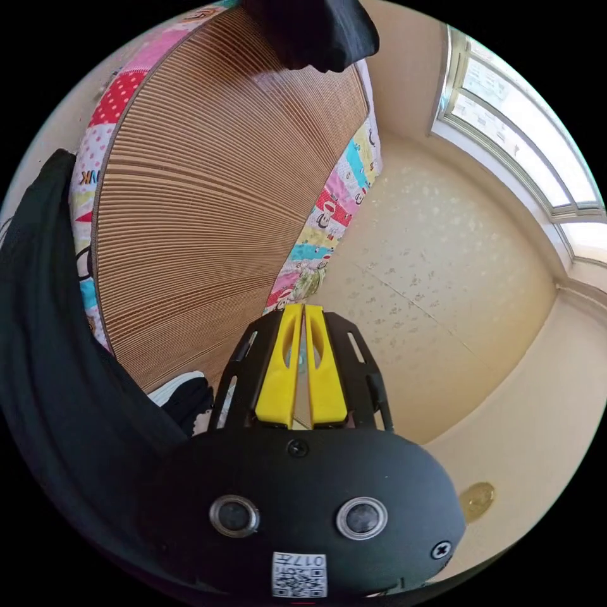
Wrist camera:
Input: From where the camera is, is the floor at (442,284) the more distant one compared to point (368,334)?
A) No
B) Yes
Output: A) No
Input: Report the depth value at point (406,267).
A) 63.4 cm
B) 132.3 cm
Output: B) 132.3 cm
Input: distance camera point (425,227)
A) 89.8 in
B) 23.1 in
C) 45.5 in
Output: C) 45.5 in
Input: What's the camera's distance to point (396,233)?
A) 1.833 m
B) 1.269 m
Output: B) 1.269 m
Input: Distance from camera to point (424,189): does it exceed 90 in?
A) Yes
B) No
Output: B) No
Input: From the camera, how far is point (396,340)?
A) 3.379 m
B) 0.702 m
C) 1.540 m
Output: C) 1.540 m
